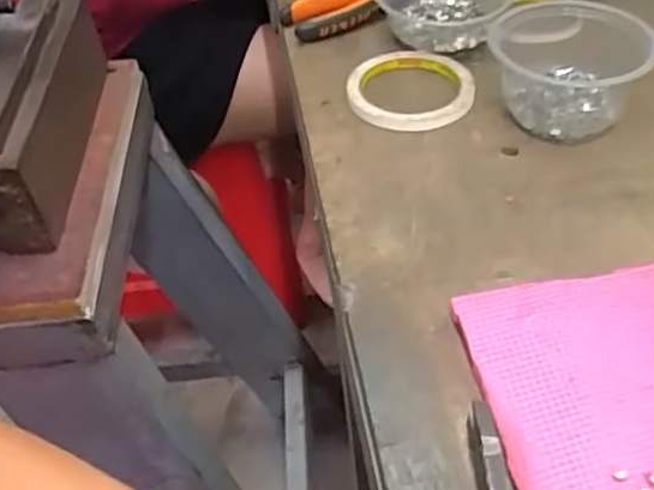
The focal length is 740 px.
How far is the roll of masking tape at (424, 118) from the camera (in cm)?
57.8
